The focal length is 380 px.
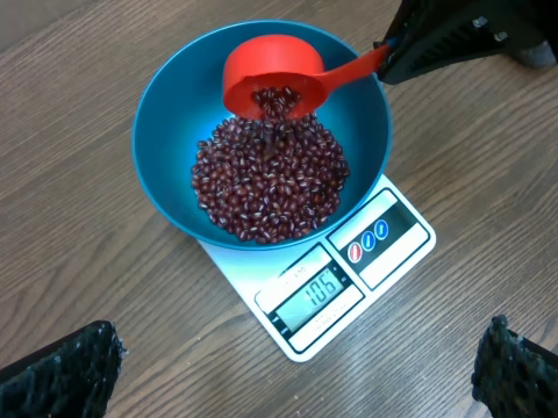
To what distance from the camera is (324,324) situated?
28.3cm

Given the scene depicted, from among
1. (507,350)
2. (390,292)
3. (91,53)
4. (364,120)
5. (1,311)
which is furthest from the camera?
(91,53)

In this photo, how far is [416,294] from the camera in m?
0.299

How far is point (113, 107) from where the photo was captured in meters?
0.383

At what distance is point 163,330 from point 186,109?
176 mm

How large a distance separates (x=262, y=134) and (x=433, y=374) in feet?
0.751

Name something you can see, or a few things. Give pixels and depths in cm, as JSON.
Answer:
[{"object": "display", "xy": [312, 289], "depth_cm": 29.1}, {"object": "round buttons", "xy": [369, 236], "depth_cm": 29.9}]

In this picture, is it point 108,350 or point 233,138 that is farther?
point 233,138

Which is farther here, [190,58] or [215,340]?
[215,340]

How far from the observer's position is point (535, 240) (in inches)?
11.93

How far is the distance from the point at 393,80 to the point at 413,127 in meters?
0.148

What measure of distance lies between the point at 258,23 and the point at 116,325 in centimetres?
25.9

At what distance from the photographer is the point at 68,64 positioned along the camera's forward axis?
406 mm

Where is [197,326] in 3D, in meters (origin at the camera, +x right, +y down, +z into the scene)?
(-0.065, 0.095, 0.307)

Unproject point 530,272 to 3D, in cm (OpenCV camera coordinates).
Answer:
(20.7, 5.2, 29.6)

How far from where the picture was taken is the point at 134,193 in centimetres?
35.1

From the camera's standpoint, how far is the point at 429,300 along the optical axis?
296 mm

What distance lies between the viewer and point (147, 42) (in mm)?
407
